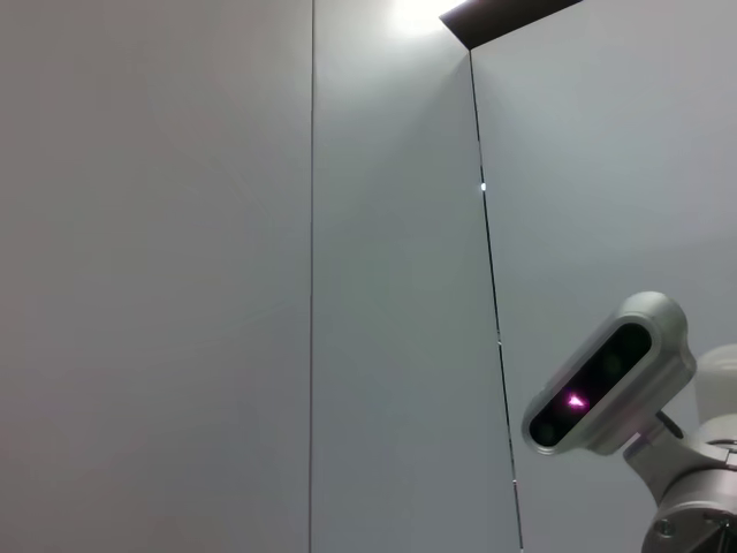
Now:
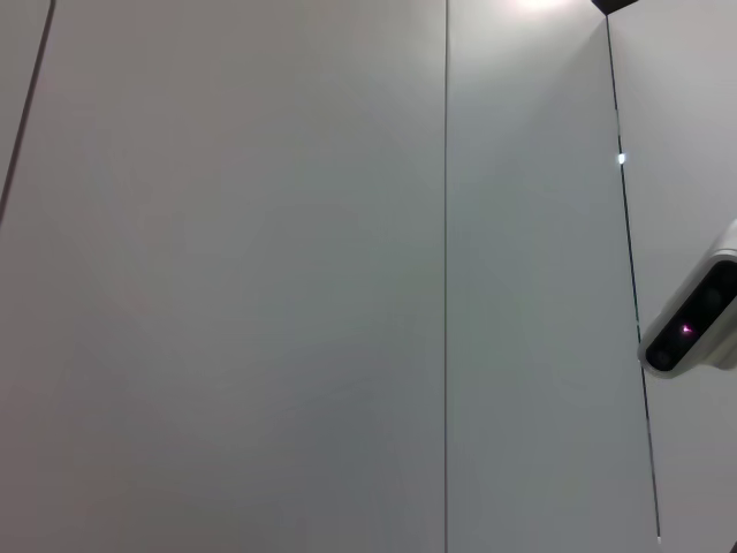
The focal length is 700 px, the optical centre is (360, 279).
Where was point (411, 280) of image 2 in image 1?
[274, 307]
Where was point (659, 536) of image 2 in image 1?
out of view
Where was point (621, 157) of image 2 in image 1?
[483, 186]
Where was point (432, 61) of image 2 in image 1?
[297, 85]
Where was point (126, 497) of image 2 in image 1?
out of view
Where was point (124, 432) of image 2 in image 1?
out of view
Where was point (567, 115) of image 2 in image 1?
[432, 145]
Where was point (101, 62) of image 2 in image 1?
out of view
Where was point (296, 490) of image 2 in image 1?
[140, 537]
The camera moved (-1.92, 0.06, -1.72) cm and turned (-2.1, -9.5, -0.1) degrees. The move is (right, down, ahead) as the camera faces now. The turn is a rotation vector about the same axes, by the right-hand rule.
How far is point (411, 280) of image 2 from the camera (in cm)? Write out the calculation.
Same point in image 1: (274, 307)
Lens distortion: small
Corrected for the turn = (274, 307) rotated by (2.1, 9.5, 0.1) degrees = (391, 281)
Shift in x = 391 - 411 = -20 px
Pixels from centre = 391 - 360 = 31 px
Depth = (focal length · move right - pixels from centre · move ahead) / shift = (700 · (-1.92) - 31 · (-1.72)) / (-20) = (-1344 - (-53.32)) / (-20) = -1290.68 / (-20) = 64.5 cm
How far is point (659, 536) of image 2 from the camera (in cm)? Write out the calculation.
Same point in image 1: out of view, so can't triangulate
Depth ≈ 89.1 cm
